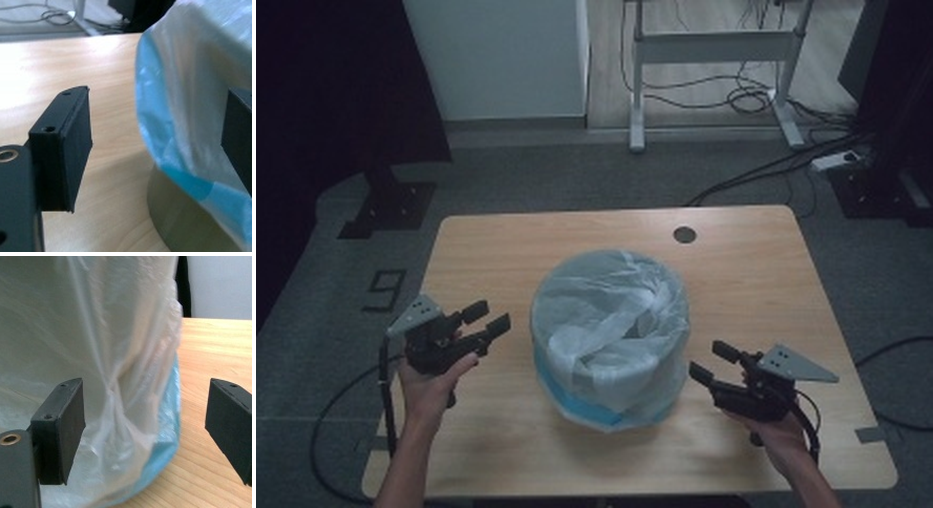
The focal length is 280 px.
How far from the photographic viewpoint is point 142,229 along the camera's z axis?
0.262 metres

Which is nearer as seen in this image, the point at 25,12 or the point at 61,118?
the point at 61,118

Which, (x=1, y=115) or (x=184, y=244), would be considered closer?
(x=184, y=244)

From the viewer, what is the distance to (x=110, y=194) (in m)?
0.284

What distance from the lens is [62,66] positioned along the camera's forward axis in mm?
446

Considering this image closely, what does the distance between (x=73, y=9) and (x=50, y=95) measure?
2.130 metres

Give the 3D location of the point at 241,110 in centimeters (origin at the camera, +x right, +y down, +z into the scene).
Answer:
(4.1, -0.5, 9.5)

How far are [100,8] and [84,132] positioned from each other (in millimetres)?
2609

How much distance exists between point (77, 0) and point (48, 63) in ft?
5.790

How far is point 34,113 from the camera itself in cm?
34.9

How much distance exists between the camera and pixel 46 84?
1.309ft

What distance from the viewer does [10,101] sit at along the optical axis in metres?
0.355

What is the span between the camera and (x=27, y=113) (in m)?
0.346

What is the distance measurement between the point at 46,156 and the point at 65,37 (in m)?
1.947

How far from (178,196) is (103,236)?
8.3 cm

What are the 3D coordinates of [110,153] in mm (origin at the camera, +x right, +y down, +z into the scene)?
(-17, 33, 326)

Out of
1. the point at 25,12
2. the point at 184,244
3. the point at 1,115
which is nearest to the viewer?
the point at 184,244

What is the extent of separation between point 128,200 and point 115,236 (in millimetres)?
41

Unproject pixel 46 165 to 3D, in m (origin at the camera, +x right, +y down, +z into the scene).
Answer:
(-0.023, 0.011, 0.080)

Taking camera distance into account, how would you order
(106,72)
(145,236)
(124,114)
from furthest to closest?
1. (106,72)
2. (124,114)
3. (145,236)

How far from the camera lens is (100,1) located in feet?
8.560

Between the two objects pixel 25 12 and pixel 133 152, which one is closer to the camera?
pixel 133 152

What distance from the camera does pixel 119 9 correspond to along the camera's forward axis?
2041mm
